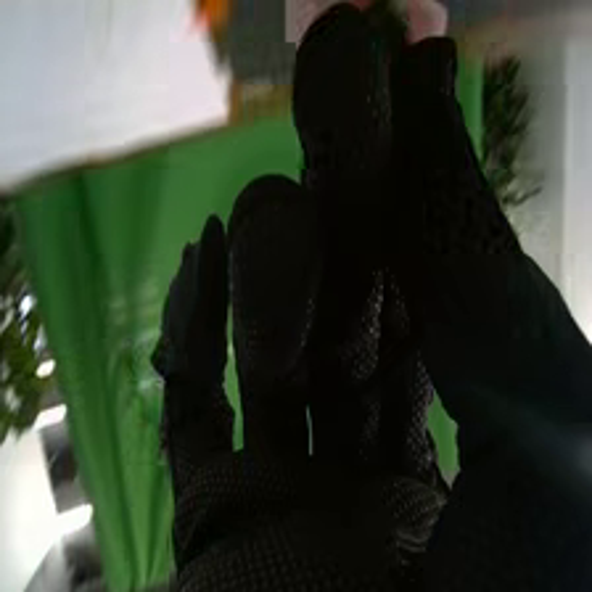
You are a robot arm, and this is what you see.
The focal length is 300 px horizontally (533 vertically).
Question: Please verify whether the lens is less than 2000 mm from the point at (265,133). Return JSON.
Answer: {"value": true}

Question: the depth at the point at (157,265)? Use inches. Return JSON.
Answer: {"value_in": 48.1}

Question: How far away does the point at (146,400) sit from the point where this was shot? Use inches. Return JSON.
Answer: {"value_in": 50.3}

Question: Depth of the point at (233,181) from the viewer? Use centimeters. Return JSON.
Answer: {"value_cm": 124.1}

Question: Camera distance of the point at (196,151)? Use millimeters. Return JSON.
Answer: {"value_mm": 1197}

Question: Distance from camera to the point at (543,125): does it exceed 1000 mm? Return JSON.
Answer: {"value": true}

